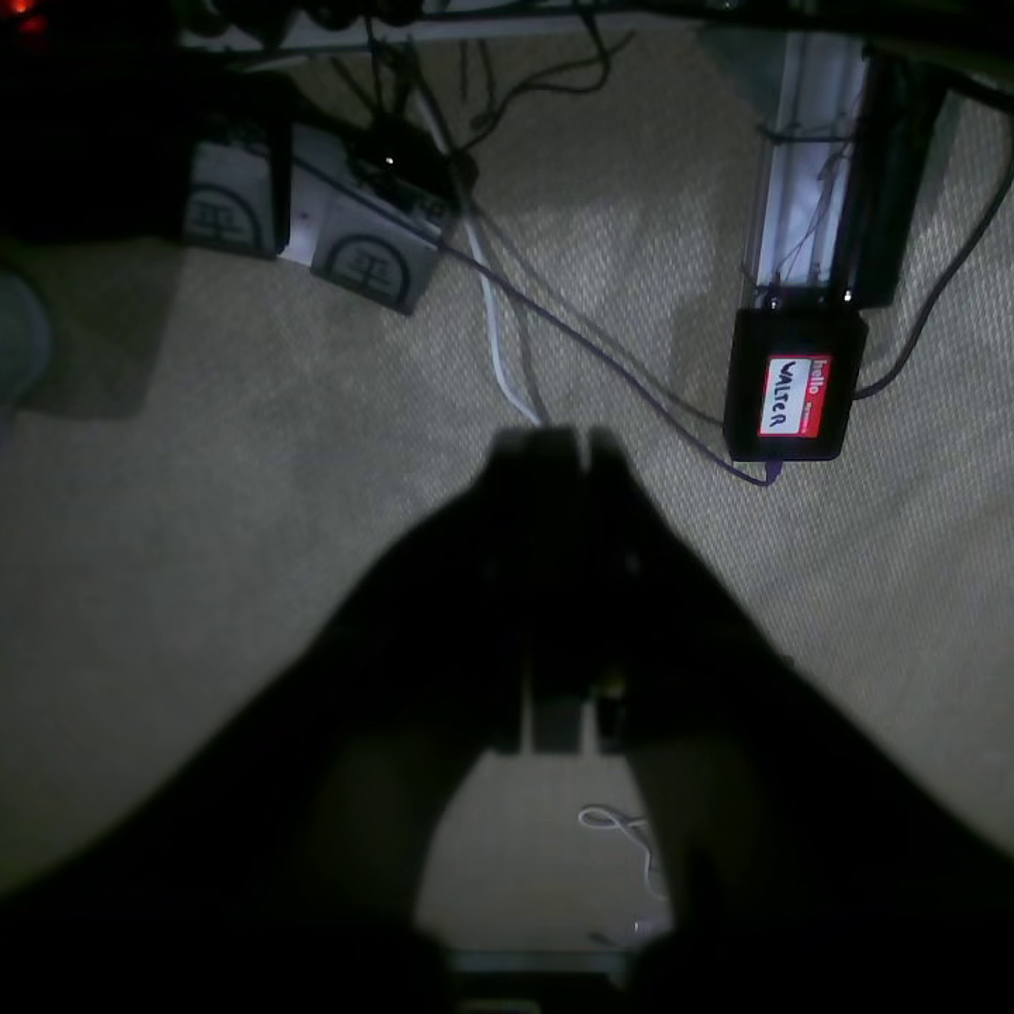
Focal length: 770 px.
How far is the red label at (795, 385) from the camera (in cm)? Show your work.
Real size ≈ 6.9 cm
Edge pixels: (788, 435), (800, 357)
Apparent size = √((800 − 788)² + (435 − 357)²) = 79 px
Distance = focal length × real size ÷ apparent size = 770 × 6.9 ÷ 79 = 67.3 cm
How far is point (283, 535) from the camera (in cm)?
84.8
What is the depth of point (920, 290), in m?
0.702
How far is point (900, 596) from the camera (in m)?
0.892
